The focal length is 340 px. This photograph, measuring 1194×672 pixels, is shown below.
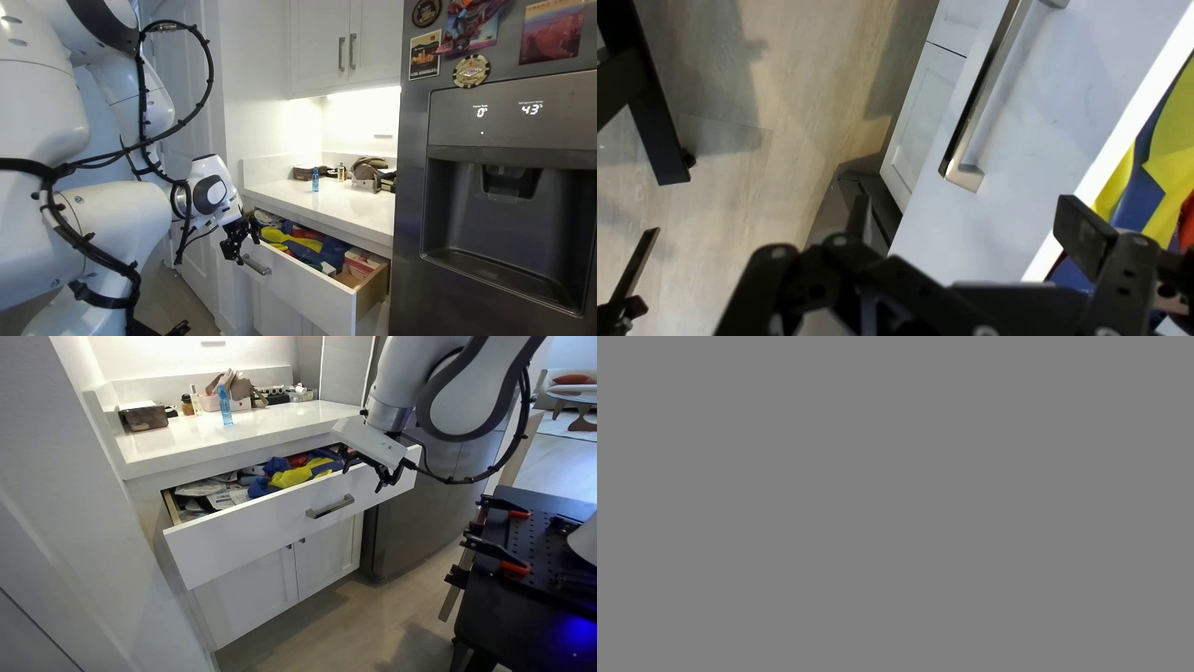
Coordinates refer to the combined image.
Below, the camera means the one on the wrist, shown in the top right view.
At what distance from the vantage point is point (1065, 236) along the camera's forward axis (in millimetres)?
150

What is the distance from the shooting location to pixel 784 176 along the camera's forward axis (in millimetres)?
1014

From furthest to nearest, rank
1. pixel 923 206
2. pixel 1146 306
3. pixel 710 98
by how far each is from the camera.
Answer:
pixel 710 98 → pixel 923 206 → pixel 1146 306

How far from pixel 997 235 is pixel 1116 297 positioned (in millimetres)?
464

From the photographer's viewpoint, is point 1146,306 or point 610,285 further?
point 610,285

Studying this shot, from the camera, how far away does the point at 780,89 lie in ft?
2.92

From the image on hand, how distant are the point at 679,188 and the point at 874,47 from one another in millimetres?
649

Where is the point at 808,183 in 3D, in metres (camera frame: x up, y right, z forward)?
(-0.045, -0.276, 1.050)

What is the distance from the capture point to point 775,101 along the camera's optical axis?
2.950 feet

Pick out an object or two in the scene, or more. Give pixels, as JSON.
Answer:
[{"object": "metal handle", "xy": [984, 85]}]

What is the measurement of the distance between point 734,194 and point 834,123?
353 millimetres

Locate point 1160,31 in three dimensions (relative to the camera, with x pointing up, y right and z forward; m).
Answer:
(0.140, 0.269, 0.352)

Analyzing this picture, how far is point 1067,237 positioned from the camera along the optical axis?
0.15m

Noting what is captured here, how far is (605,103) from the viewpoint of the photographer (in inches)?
21.54

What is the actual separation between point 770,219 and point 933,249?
1.983ft

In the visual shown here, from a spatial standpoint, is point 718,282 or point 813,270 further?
point 718,282

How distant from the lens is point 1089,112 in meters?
0.41

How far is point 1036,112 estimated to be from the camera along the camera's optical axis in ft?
1.60
